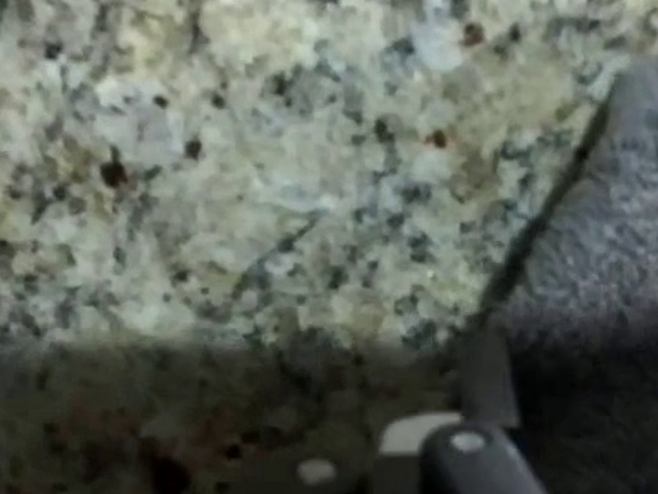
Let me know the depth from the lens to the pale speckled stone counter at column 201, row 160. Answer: roughly 0.193 m
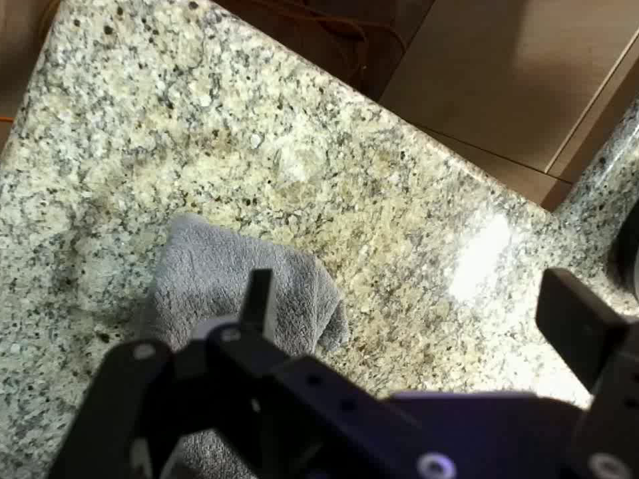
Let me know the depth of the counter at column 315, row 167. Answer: roughly 0.466 m
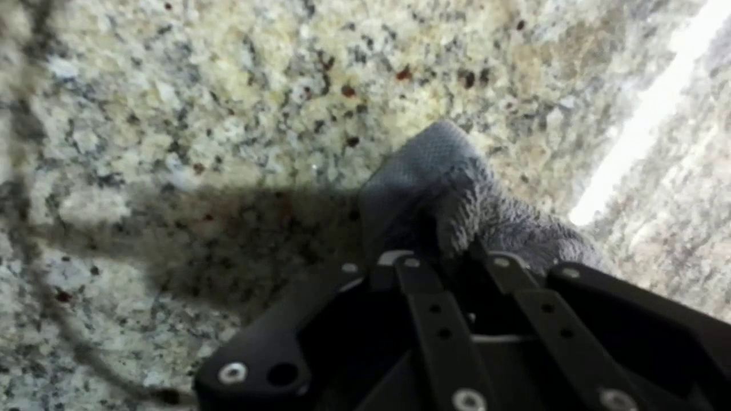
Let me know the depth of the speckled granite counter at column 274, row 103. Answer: roughly 0.148 m
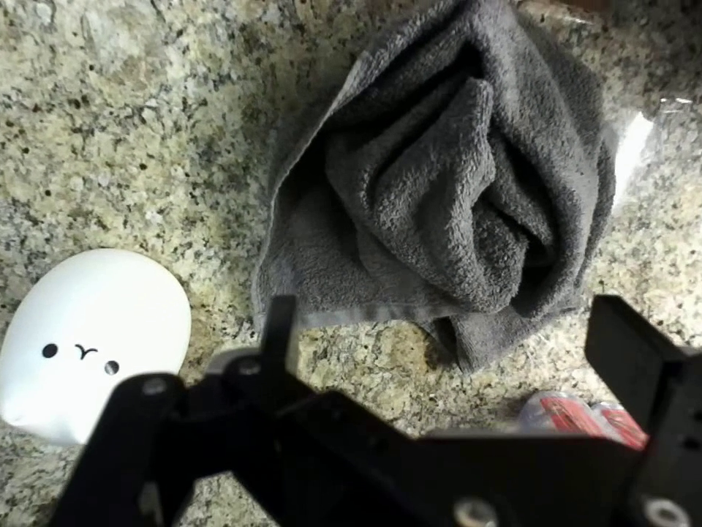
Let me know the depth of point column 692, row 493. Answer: roughly 0.072 m
